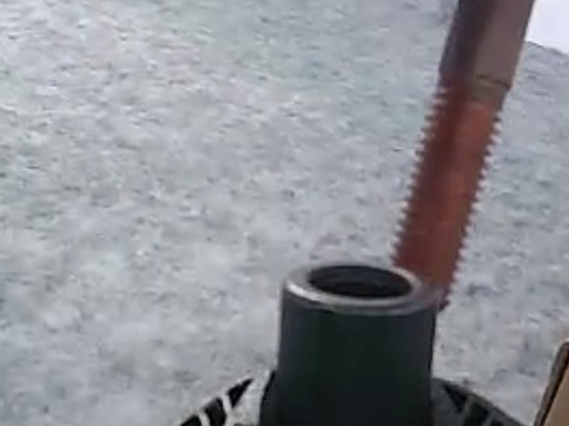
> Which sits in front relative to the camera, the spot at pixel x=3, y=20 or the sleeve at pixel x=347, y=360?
the sleeve at pixel x=347, y=360
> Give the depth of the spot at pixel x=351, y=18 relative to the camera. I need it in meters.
Roughly 0.49m from the viewpoint.
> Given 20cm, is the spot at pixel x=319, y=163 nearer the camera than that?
No.
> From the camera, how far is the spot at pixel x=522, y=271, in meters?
I'd say 0.30m.
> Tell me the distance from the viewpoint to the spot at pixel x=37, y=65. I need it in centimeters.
Looks like 38cm.
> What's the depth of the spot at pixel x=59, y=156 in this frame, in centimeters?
I'd estimate 32cm.
